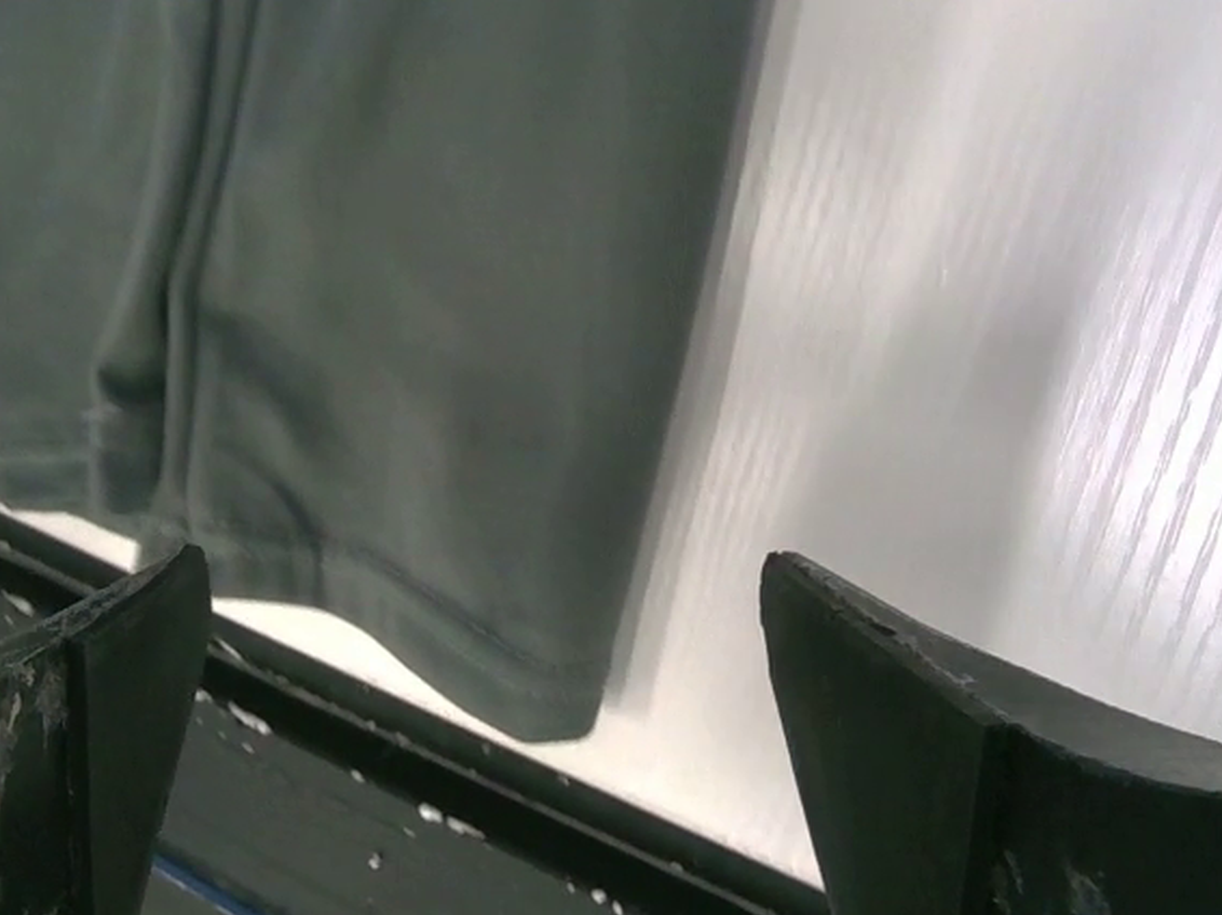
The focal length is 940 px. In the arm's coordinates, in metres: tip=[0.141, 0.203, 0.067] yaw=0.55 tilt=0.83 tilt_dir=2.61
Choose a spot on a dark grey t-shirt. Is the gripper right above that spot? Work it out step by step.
Dark grey t-shirt: at (337, 141)
Where the gripper would land: (593, 507)
Error right in the picture ≈ -0.061 m
Error up in the picture ≈ 0.076 m
Picture right, in the arm's axes = (cos(yaw), sin(yaw)) = (cos(0.55), sin(0.55)) = (0.853, 0.523)
Picture up, in the arm's axes = (-sin(yaw), cos(yaw)) = (-0.523, 0.853)
Move = error right × picture right + error up × picture up = -0.061 × (0.853, 0.523) + 0.076 × (-0.523, 0.853) = (-0.092, 0.033) m
Target = tip + move = (0.141, 0.203) + (-0.092, 0.033) = (0.049, 0.236) m
Distance to move = √((-0.092)² + 0.033²) = 0.098 m
Lined up (within 0.02 m)? 0.098 ≥ 0.02, so no
